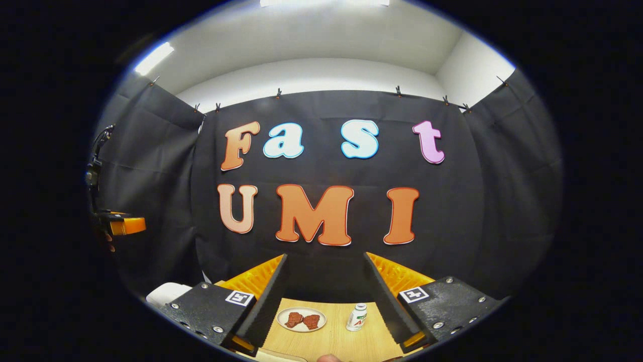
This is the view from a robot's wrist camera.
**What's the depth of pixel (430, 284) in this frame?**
About 6 cm.

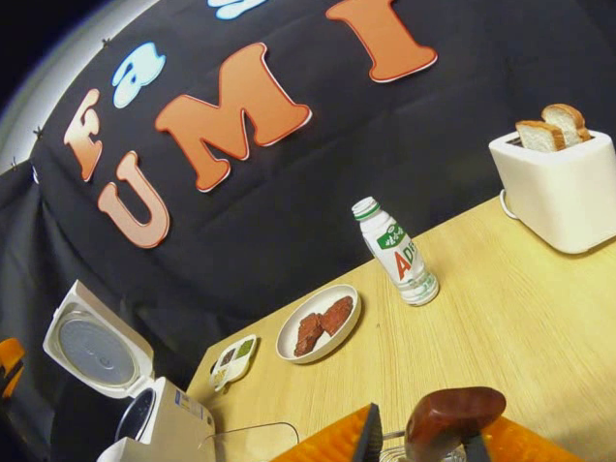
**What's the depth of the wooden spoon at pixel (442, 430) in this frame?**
About 9 cm.

